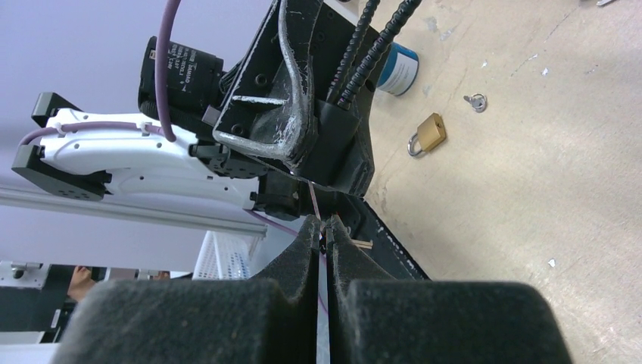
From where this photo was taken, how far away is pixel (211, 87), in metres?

0.239 m

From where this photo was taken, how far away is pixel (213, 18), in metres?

0.628 m

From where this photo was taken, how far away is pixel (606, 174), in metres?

0.234 m

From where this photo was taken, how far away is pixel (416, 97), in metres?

0.439 m

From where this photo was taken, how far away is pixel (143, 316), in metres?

0.032 m

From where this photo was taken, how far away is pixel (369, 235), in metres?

0.473 m

